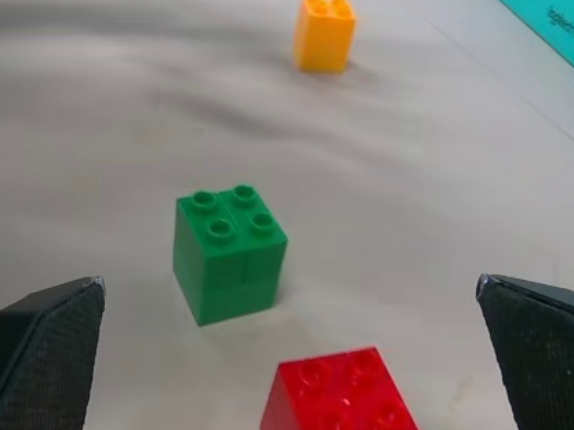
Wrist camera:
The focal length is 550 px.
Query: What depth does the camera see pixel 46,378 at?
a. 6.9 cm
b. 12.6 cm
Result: a
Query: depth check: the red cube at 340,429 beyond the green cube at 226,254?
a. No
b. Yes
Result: a
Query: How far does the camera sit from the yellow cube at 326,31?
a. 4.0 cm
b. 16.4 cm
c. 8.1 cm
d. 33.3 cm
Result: d
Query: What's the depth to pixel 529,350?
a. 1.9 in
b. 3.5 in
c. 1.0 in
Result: b
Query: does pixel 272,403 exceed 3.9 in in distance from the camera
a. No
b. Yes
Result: b
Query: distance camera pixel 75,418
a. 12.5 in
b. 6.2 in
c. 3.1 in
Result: c
